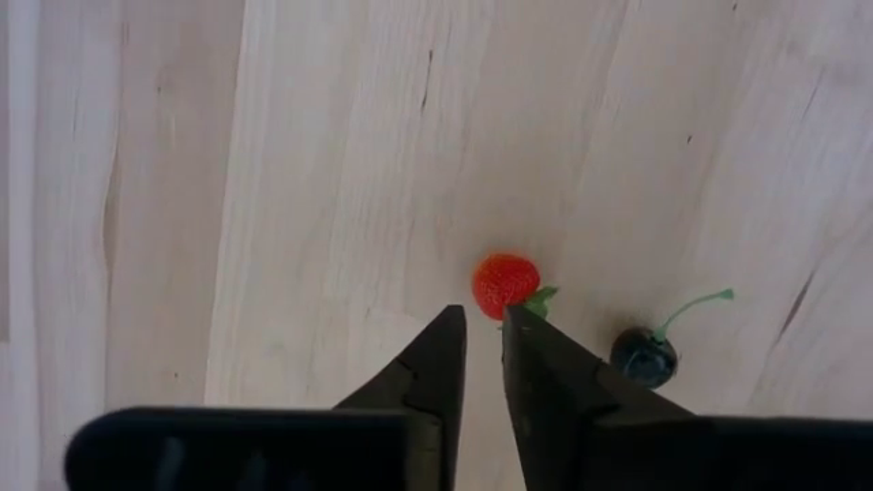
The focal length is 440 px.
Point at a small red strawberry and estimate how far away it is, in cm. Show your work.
Pixel: (505, 284)
Endpoints: (472, 287), (550, 287)
Size in the image = 550 - 472 = 78 px
Actual size ≈ 3.1 cm
Depth = focal length · actual size / size in the image = 440 · 3.1 / 78 = 17.5 cm
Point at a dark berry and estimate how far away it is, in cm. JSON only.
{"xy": [644, 356], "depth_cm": 16.4}
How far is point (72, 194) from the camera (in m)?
0.183
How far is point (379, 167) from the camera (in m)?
0.174
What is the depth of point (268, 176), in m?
0.177
